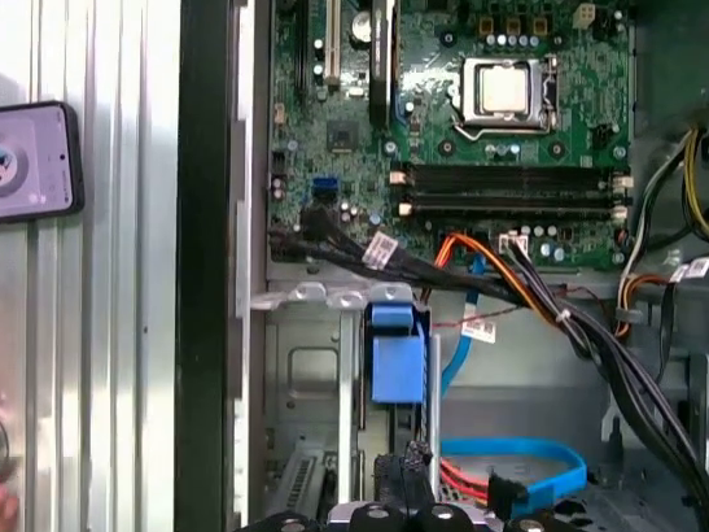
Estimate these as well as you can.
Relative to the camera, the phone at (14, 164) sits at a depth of 14.2 inches.
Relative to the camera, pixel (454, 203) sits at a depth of 13.3 inches.
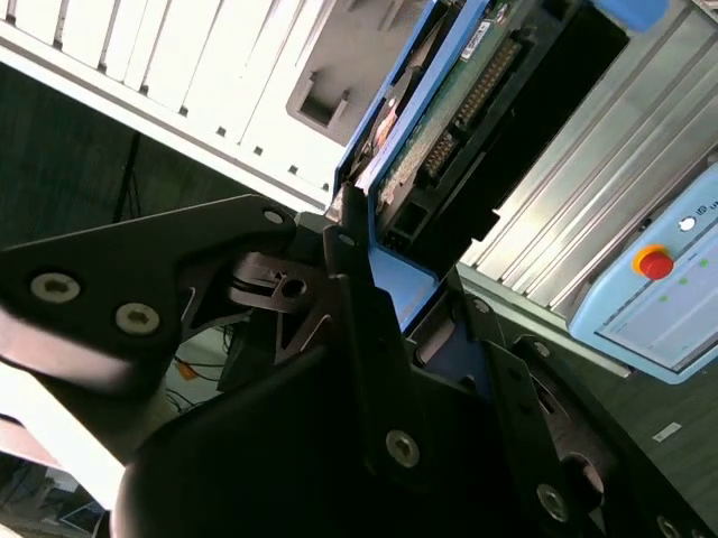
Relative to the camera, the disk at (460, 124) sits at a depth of 4.9 inches.
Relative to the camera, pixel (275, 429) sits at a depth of 2.7 inches.
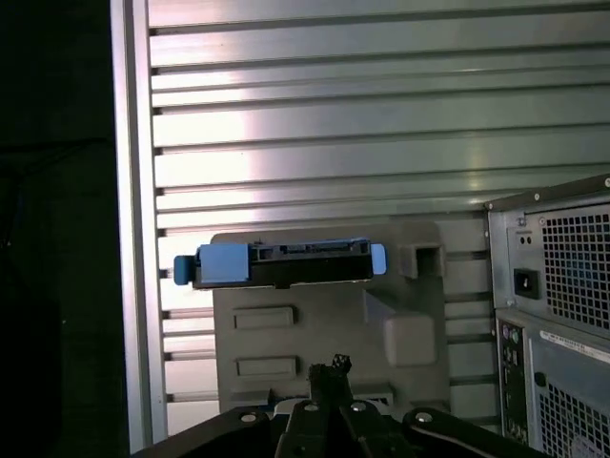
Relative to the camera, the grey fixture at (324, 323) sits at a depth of 13.9 inches.
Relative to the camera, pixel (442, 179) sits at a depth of 14.4 inches.
